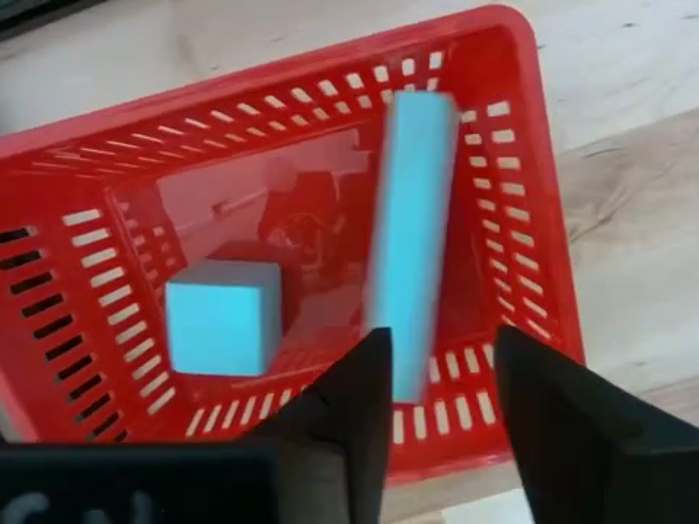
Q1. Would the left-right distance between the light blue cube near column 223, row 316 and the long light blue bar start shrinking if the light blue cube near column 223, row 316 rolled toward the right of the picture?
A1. Yes

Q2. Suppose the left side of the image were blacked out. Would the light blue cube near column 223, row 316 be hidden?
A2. Yes

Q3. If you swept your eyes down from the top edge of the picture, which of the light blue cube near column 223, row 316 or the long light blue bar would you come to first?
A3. The long light blue bar

